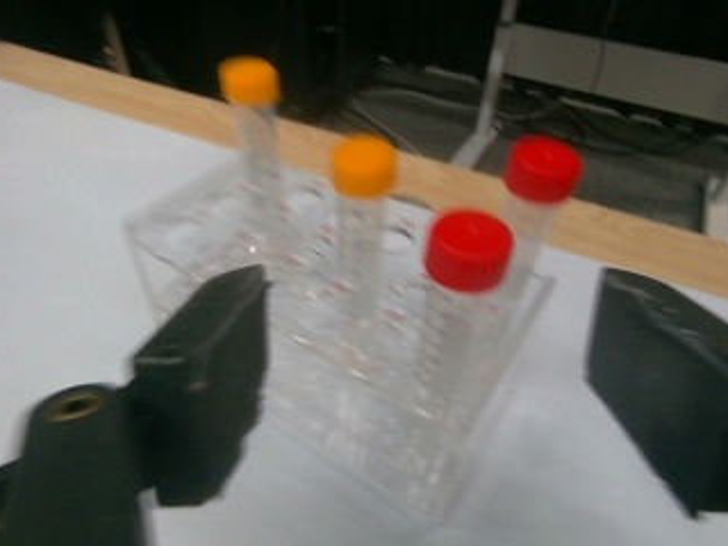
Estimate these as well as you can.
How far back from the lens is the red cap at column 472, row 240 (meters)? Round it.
Close to 0.11 m.
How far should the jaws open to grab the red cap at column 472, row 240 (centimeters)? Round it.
That'd be about 2 cm.
